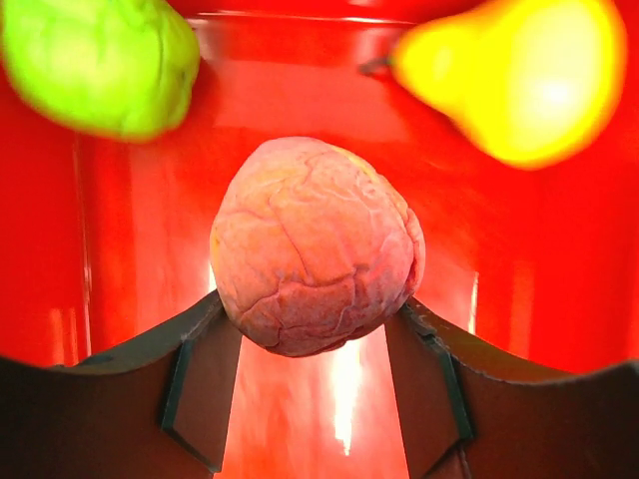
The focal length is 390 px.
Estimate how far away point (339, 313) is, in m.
0.098
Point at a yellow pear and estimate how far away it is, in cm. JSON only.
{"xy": [524, 74], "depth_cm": 16.3}
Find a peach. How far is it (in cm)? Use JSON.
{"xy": [318, 248], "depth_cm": 9.6}
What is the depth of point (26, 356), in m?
0.169
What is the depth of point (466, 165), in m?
0.228
